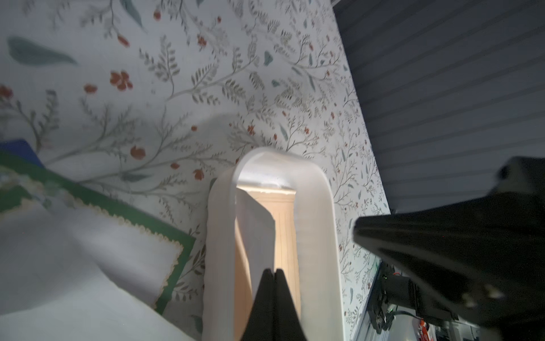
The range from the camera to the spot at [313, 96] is 0.401m.
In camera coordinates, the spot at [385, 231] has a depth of 0.112m.
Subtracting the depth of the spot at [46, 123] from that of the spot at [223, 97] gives 0.107m.
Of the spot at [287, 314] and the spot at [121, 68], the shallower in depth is the spot at [287, 314].
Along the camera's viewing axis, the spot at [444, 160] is 0.572m out.
